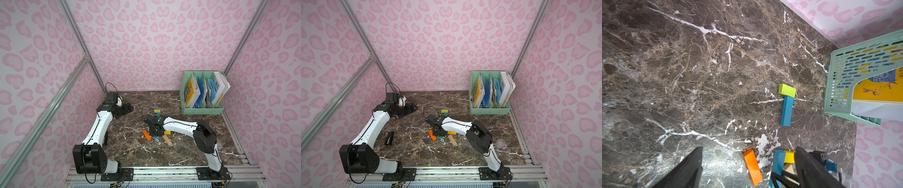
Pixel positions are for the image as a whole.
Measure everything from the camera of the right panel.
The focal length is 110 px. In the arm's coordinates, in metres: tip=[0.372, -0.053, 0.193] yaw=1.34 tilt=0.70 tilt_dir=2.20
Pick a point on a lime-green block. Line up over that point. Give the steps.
Lime-green block: pixel (787, 90)
Going straight down, the gripper lands at: (713, 119)
Offset right in the image ≈ 0.223 m
Offset up in the image ≈ 0.071 m
Image right, in the arm's axes = (cos(yaw), sin(yaw)) = (cos(1.34), sin(1.34)) = (0.229, 0.973)
Image up, in the arm's axes = (-sin(yaw), cos(yaw)) = (-0.973, 0.229)
Move = offset right × image right + offset up × image up = 0.223 × (0.229, 0.973) + 0.071 × (-0.973, 0.229) = (-0.018, 0.233) m
New position = tip + move = (0.372, -0.053) + (-0.018, 0.233) = (0.354, 0.180) m
Distance to move = √((-0.018)² + 0.233²) = 0.234 m
Lined up already (within 0.02 m)? 0.234 ≥ 0.02, so no
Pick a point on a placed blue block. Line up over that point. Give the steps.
Placed blue block: pixel (787, 110)
Going straight down, the gripper lands at: (713, 119)
Offset right in the image ≈ 0.224 m
Offset up in the image ≈ 0.010 m
Image right, in the arm's axes = (cos(yaw), sin(yaw)) = (cos(1.34), sin(1.34)) = (0.229, 0.973)
Image up, in the arm's axes = (-sin(yaw), cos(yaw)) = (-0.973, 0.229)
Move = offset right × image right + offset up × image up = 0.224 × (0.229, 0.973) + 0.010 × (-0.973, 0.229) = (0.042, 0.220) m
New position = tip + move = (0.372, -0.053) + (0.042, 0.220) = (0.414, 0.167) m
Distance to move = √(0.042² + 0.220²) = 0.224 m
Lined up already (within 0.02 m)? 0.224 ≥ 0.02, so no
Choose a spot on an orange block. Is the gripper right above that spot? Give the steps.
Orange block: pixel (752, 166)
Going straight down, the gripper lands at: (713, 119)
Offset right in the image ≈ 0.101 m
Offset up in the image ≈ -0.125 m
Image right, in the arm's axes = (cos(yaw), sin(yaw)) = (cos(1.34), sin(1.34)) = (0.229, 0.973)
Image up, in the arm's axes = (-sin(yaw), cos(yaw)) = (-0.973, 0.229)
Move = offset right × image right + offset up × image up = 0.101 × (0.229, 0.973) + (-0.125) × (-0.973, 0.229) = (0.145, 0.070) m
New position = tip + move = (0.372, -0.053) + (0.145, 0.070) = (0.517, 0.017) m
Distance to move = √(0.145² + 0.070²) = 0.161 m
Lined up (within 0.02 m)? 0.161 ≥ 0.02, so no
